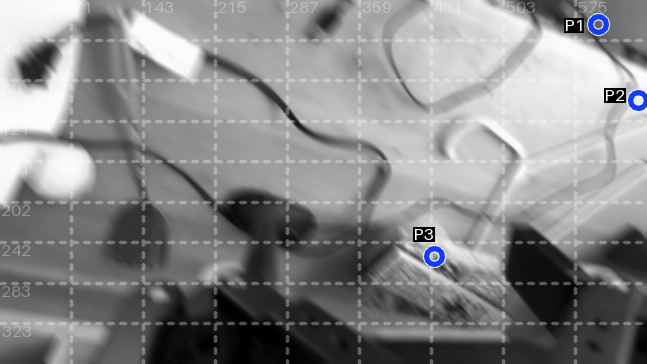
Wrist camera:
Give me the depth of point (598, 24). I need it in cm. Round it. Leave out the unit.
108
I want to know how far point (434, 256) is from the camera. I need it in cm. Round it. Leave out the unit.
48
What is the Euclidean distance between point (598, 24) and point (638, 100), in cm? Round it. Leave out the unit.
74
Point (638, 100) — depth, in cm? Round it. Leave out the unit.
48
